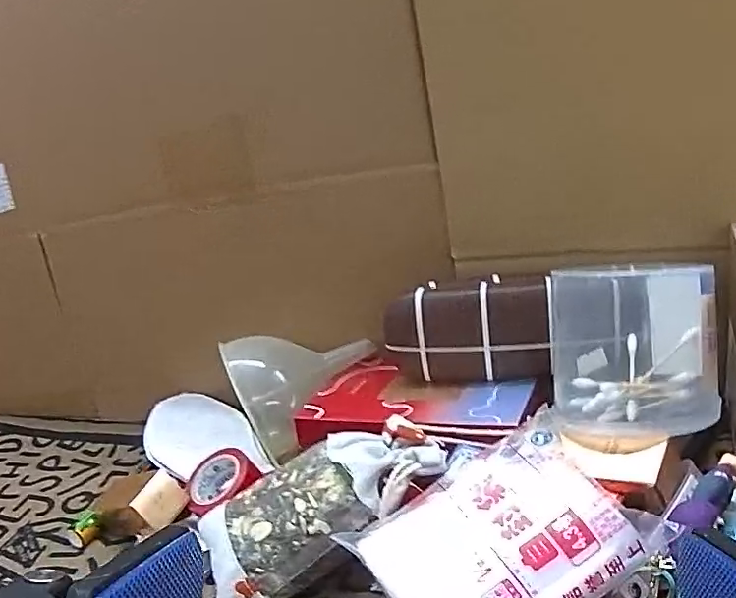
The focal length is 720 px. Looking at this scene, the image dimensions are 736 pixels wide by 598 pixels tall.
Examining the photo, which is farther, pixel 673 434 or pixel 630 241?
pixel 630 241

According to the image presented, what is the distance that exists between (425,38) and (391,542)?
0.294m

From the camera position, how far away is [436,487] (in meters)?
0.322

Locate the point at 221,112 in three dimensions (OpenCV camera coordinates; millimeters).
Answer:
(-102, -129, 491)

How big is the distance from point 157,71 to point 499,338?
0.989 feet

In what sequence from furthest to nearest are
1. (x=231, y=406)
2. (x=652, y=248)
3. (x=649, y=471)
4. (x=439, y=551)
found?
(x=231, y=406) → (x=652, y=248) → (x=649, y=471) → (x=439, y=551)

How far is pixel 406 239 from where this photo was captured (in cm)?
48.4

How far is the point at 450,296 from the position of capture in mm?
438

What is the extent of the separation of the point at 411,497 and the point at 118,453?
1.005ft

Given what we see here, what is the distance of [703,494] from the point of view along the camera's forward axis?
11.95 inches

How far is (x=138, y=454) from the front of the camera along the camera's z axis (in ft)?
1.813

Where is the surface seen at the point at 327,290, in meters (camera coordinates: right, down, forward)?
(-0.028, -0.006, 0.512)

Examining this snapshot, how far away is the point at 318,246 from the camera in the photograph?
19.83 inches

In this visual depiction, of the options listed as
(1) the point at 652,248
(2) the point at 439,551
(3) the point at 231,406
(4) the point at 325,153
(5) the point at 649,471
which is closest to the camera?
(2) the point at 439,551

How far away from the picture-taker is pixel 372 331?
512 mm

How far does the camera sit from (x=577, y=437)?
1.192ft

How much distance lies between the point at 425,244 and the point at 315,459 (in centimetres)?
17.7

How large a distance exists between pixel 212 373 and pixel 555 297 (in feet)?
0.977

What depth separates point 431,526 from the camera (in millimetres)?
306

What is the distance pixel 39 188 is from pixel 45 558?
295 millimetres

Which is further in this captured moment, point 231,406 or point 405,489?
point 231,406

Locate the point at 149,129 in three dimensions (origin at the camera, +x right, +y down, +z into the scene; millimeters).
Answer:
(-160, -124, 511)

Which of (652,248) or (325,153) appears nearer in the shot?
(652,248)
